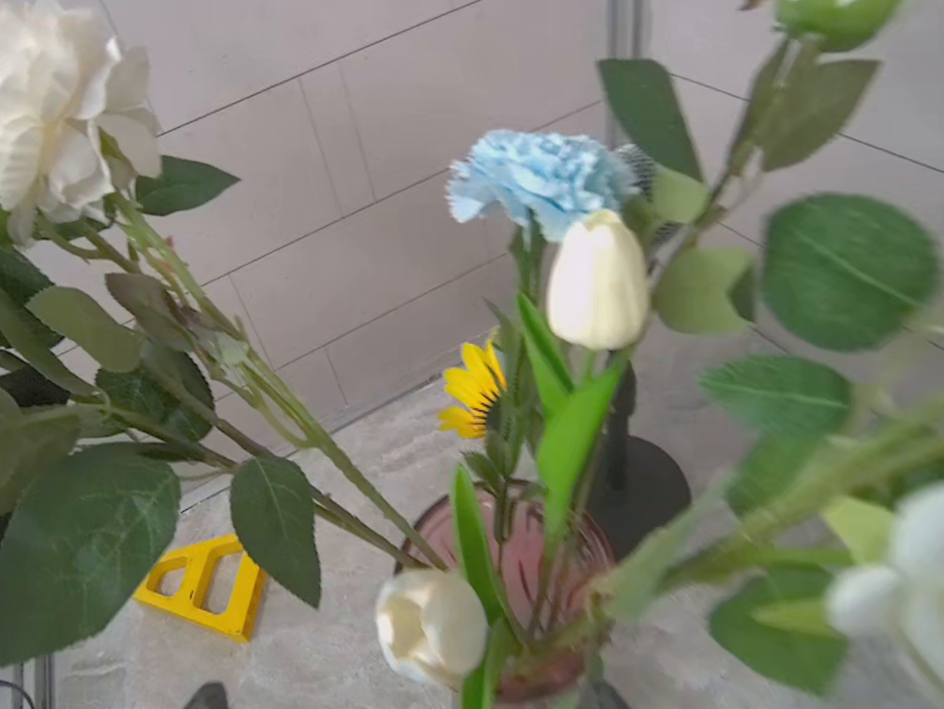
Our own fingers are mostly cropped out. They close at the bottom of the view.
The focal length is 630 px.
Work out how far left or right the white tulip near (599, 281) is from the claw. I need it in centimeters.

Right: 6.3 centimeters.

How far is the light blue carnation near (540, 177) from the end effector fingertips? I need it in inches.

6.8 inches.

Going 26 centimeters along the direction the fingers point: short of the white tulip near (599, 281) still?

No.

